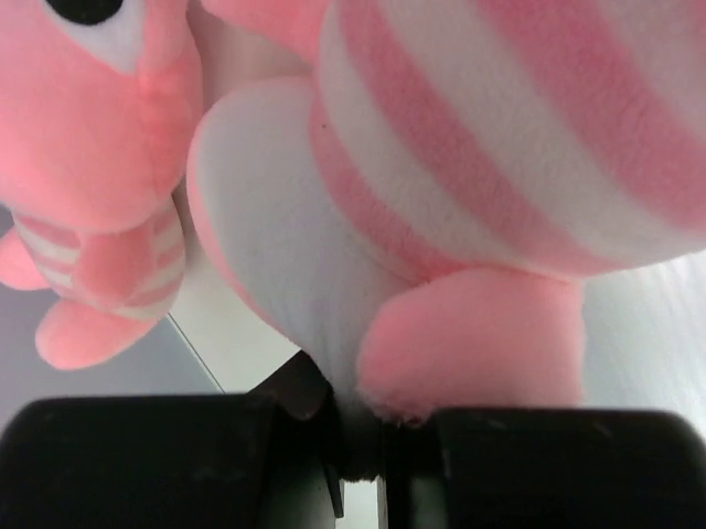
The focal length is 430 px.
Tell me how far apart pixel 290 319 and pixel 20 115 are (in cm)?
10.2

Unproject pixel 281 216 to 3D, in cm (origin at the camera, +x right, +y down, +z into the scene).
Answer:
(-1.5, -1.0, 8.5)

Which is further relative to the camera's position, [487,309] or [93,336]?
[93,336]

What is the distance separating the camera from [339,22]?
7.1 centimetres

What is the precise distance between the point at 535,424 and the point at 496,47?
2.03 inches

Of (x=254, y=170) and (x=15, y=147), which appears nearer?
(x=254, y=170)

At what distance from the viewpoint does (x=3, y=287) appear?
274 millimetres

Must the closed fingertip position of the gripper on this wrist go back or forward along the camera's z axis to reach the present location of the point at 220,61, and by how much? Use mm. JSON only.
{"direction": "forward", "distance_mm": 25}

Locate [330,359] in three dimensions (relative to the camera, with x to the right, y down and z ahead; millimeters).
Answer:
(-5, 18, 83)

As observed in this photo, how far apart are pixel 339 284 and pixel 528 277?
0.109 ft

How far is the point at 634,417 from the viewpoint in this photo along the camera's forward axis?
0.033 meters

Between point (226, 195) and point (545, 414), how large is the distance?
0.077 m

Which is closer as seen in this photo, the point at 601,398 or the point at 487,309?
the point at 487,309

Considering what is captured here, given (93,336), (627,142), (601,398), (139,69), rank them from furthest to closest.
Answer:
(93,336), (601,398), (139,69), (627,142)

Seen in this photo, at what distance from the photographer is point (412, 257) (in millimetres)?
76

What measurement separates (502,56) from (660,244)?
0.130ft

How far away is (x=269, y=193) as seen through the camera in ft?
0.283

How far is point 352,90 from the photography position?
0.071m

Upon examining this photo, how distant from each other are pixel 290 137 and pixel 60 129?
8.3 centimetres

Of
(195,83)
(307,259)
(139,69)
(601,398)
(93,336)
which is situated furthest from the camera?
(93,336)

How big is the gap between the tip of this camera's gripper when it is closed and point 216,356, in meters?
0.164

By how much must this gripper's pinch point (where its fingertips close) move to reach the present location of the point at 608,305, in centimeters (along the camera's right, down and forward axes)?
(9.2, -0.4, 1.0)

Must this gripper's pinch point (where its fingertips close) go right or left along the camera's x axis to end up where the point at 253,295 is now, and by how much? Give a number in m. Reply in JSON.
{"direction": "left", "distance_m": 0.023}

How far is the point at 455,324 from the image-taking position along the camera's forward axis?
64 millimetres

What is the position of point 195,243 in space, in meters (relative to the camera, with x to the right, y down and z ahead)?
(-0.088, -0.012, 0.231)

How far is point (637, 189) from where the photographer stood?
64 millimetres

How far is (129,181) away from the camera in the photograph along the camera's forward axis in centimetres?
14.0
